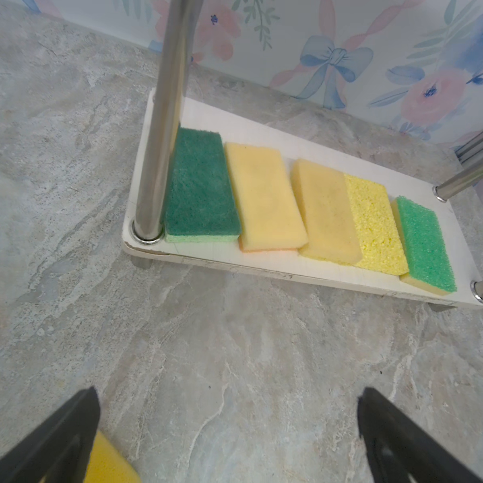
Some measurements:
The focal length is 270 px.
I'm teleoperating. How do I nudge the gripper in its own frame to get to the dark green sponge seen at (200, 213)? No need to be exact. 2 centimeters to the left, 0 centimeters up, 17 centimeters forward
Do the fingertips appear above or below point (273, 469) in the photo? above
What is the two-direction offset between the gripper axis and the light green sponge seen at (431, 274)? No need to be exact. 25 centimeters to the right, 9 centimeters down
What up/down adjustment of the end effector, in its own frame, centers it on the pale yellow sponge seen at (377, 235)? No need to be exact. 5 centimeters down
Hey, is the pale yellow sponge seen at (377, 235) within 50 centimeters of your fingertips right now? yes
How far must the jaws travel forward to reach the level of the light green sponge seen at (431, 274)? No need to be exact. 22 centimeters
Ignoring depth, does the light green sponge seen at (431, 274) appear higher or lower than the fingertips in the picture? higher
